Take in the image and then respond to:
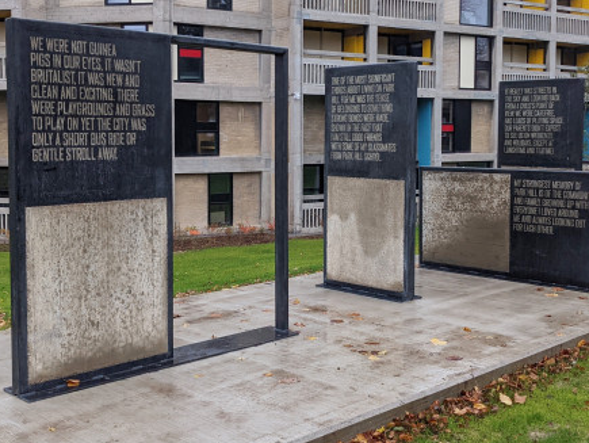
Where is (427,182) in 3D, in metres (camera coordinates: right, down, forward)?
(2.57, -0.77, 14.86)

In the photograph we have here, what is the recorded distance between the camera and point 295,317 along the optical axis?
10.9 meters

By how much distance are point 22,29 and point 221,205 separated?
22.7m

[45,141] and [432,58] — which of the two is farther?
[432,58]

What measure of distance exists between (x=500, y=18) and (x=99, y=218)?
95.8 ft

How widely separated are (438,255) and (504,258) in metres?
1.45

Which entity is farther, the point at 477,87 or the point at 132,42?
the point at 477,87

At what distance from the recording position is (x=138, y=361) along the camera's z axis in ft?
27.4

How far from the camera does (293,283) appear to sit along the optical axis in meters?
13.7

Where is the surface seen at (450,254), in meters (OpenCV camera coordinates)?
(2.97, 0.61, 14.67)

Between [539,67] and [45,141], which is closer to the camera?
[45,141]

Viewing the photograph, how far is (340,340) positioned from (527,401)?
8.42 feet

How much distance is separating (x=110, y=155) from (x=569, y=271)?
327 inches

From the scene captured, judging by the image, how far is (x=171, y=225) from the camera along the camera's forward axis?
337 inches

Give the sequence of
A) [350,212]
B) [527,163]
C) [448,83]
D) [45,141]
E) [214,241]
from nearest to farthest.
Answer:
[45,141] → [350,212] → [527,163] → [214,241] → [448,83]

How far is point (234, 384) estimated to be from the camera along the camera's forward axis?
7868 mm

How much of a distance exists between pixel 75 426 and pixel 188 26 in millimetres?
23366

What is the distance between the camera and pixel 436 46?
31171mm

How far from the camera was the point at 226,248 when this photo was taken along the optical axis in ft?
78.1

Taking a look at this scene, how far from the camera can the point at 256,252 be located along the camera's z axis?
2216cm

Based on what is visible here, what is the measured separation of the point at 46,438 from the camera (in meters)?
6.48

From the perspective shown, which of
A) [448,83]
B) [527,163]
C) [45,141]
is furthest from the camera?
[448,83]

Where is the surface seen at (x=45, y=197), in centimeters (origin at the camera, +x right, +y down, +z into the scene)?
(-240, -24, 742)
